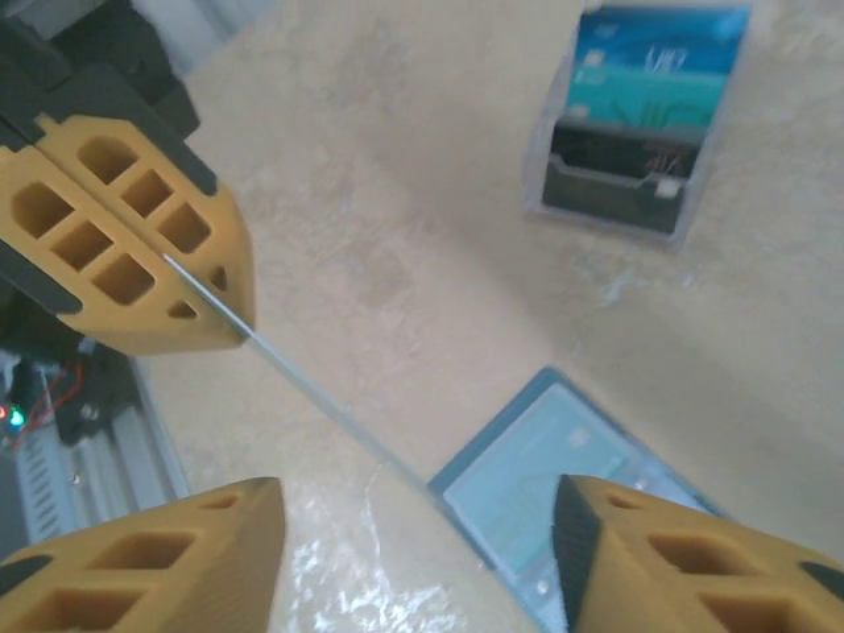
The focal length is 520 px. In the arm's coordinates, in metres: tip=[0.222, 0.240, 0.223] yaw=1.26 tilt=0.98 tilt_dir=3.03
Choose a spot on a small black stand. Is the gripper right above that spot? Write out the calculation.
Small black stand: at (640, 119)
Spot straight below the gripper: (538, 556)
Offset right in the image ≈ 0.090 m
Offset up in the image ≈ 0.241 m
Image right, in the arm's axes = (cos(yaw), sin(yaw)) = (cos(1.26), sin(1.26)) = (0.306, 0.952)
Image up, in the arm's axes = (-sin(yaw), cos(yaw)) = (-0.952, 0.306)
Move = offset right · image right + offset up · image up = 0.090 · (0.306, 0.952) + 0.241 · (-0.952, 0.306) = (-0.202, 0.159) m
Goal = tip + move = (0.222, 0.240) + (-0.202, 0.159) = (0.020, 0.399) m
Distance to move = √((-0.202)² + 0.159²) = 0.257 m
Lined up (within 0.02 m)? 0.257 ≥ 0.02, so no
